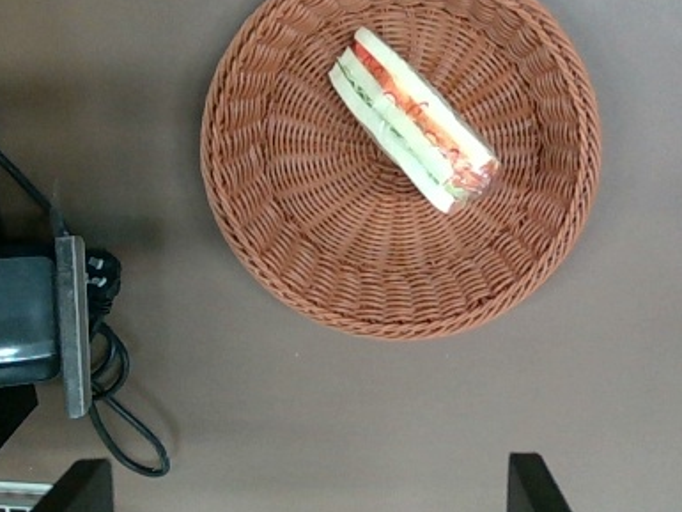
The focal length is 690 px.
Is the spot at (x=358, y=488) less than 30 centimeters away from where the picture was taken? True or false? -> False.
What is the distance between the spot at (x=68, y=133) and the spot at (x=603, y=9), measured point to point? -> Roughly 43.5 centimeters.
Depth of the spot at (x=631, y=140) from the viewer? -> Roughly 53.3 centimeters.
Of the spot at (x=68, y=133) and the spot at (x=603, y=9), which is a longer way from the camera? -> The spot at (x=68, y=133).
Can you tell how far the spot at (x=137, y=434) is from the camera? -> Roughly 67.6 centimeters.
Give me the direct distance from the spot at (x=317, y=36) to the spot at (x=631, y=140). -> Roughly 26.4 centimeters.
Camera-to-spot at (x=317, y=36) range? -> Roughly 50.8 centimeters.
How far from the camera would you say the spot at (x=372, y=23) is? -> Roughly 50.1 centimeters.
